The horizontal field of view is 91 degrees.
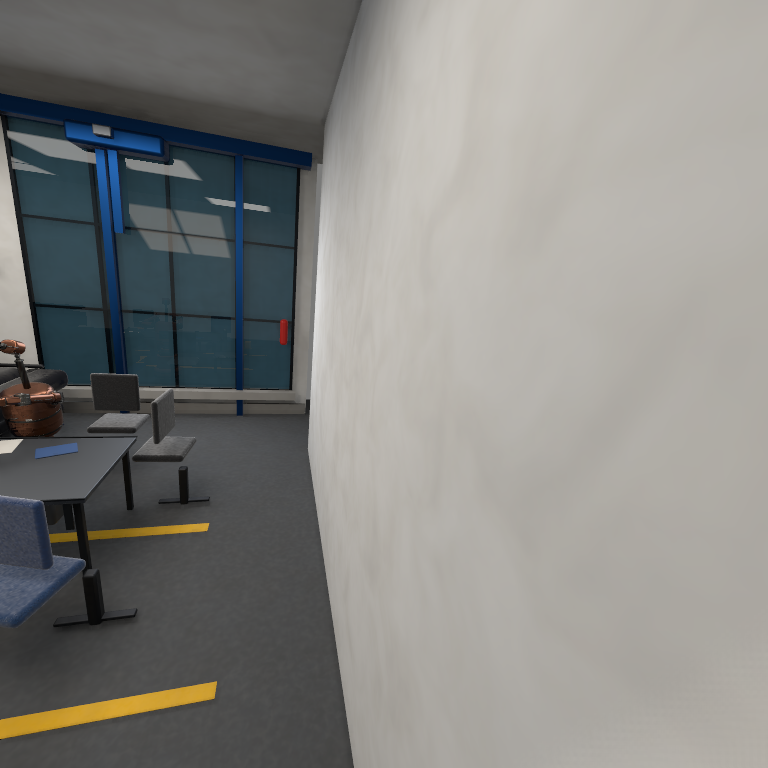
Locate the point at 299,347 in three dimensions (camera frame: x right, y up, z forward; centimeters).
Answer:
(-144.7, 62.5, 638.9)

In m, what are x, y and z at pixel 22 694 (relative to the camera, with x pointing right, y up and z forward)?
(-2.061, -1.770, 2.127)

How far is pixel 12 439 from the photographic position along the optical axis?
132.10 inches

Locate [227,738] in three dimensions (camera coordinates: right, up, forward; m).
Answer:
(-0.851, -1.928, 2.029)

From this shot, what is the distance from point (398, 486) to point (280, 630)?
2048 millimetres

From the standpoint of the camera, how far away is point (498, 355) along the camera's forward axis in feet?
2.527

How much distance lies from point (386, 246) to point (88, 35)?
3.521 meters

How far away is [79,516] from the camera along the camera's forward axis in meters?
2.751

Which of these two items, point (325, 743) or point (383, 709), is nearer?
point (383, 709)

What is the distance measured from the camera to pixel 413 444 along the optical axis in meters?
1.235

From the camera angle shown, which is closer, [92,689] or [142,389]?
[92,689]

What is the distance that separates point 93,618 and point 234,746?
133.2 centimetres

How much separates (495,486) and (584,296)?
1.339 ft

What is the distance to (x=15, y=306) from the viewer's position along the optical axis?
17.141 ft

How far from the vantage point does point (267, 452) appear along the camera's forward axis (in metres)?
5.176

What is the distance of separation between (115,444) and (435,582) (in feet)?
11.731

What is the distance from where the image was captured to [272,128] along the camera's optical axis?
4.589 meters

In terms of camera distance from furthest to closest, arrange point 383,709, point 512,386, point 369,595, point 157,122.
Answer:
point 157,122, point 369,595, point 383,709, point 512,386

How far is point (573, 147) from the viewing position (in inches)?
23.04

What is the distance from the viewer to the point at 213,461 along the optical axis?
479.7cm

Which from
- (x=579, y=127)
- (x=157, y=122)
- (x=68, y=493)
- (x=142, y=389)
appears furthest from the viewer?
(x=142, y=389)

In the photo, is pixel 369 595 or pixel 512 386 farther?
pixel 369 595

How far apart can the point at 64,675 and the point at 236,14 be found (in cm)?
438.1
